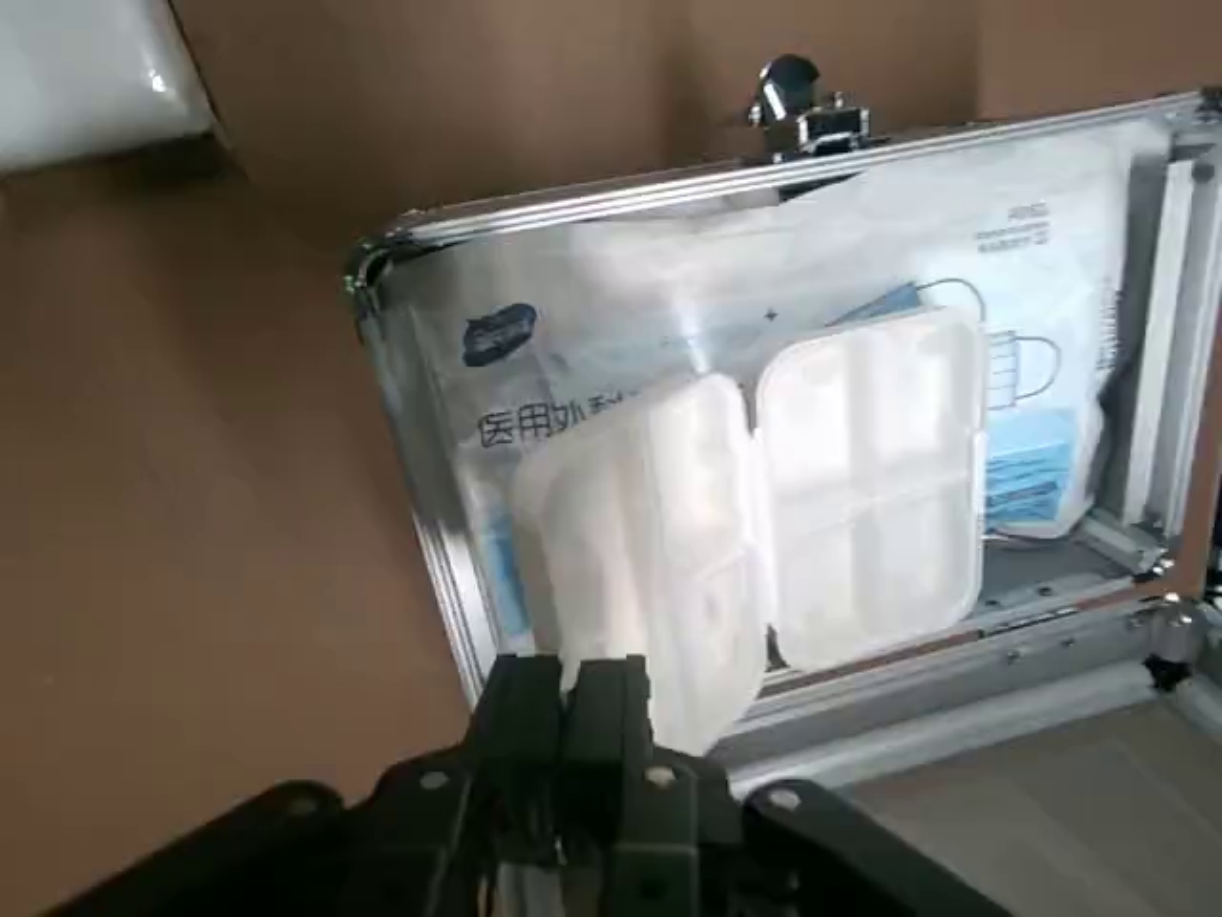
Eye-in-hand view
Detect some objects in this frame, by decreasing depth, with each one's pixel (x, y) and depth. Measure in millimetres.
white object: [909, 744], 251 mm
white object: [79, 77], 227 mm
surgical mask package: [526, 339], 222 mm
white object: [1175, 216], 222 mm

